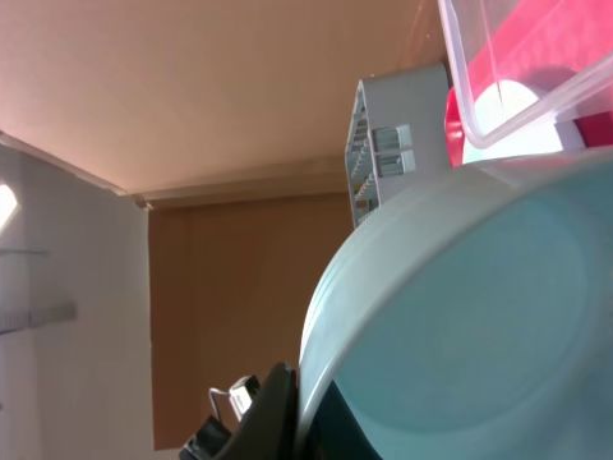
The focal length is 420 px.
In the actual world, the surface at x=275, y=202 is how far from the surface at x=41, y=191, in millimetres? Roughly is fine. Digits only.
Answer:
2328
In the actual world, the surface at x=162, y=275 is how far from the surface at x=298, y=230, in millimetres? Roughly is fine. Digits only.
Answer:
402
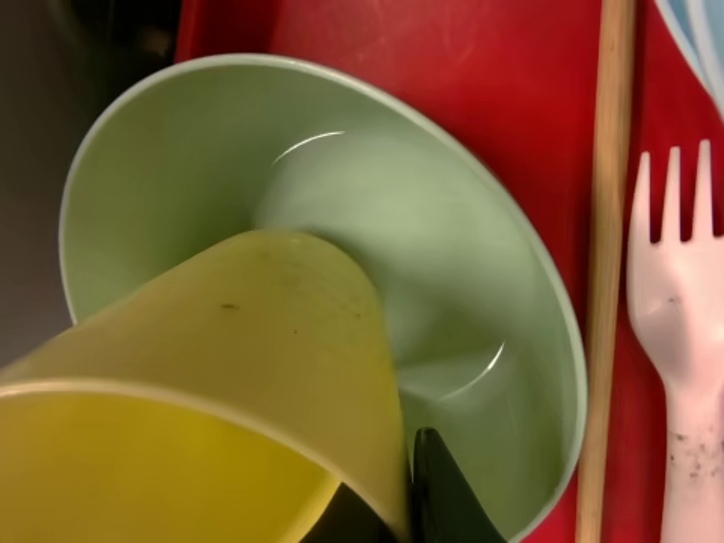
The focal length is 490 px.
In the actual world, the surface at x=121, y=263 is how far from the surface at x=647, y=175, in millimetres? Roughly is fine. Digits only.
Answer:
124
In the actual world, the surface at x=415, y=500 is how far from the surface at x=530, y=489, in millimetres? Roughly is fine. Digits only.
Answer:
44
